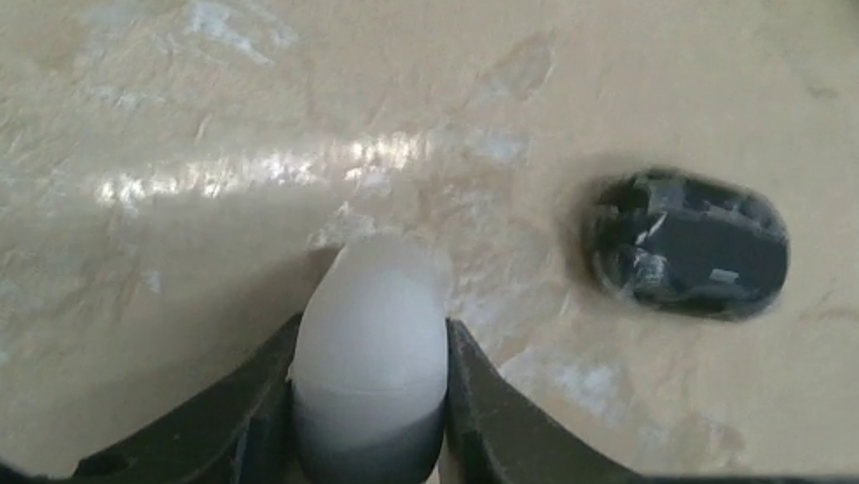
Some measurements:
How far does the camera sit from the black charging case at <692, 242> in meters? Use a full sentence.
In this image, the depth of the black charging case at <692, 242> is roughly 0.176 metres.

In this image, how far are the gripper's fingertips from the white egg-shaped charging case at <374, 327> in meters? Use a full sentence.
The straight-line distance between the gripper tips and the white egg-shaped charging case at <374, 327> is 0.047 metres.

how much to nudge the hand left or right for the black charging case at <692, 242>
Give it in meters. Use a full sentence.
The lateral offset of the black charging case at <692, 242> from the gripper fingertips is 0.080 metres right.

